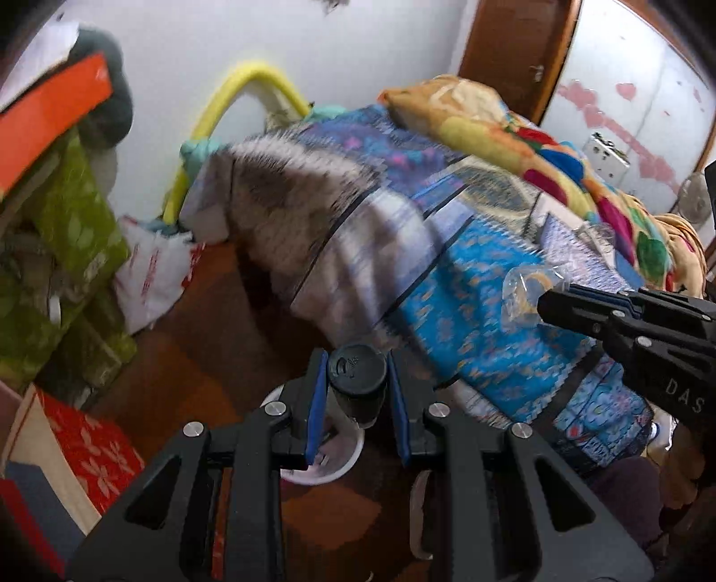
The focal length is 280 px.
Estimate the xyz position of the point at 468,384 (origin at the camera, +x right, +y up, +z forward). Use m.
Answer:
(0.133, -0.117, 0.303)

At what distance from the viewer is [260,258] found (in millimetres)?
429

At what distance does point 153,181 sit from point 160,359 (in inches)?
23.61

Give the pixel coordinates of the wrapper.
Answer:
(522, 291)

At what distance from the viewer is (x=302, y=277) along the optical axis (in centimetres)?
35.3

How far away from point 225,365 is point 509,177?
81.5 centimetres

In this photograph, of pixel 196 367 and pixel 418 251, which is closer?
pixel 418 251

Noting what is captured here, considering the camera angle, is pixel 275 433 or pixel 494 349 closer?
pixel 275 433

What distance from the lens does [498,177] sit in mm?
477

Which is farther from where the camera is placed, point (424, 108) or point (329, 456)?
point (424, 108)

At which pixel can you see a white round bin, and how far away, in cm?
[351,460], 39.1 cm

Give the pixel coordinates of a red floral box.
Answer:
[90, 448]

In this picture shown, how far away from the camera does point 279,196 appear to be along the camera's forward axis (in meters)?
0.34

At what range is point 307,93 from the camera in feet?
3.50

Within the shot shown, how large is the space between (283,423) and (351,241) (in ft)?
0.83

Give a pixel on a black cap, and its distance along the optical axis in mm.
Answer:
(357, 381), 103 mm

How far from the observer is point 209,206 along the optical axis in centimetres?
42.6

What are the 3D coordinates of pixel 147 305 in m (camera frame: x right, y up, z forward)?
(-0.602, -0.045, 0.611)

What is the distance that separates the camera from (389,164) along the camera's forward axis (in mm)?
337

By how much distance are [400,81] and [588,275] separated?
1.99 metres

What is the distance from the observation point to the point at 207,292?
2.473 ft
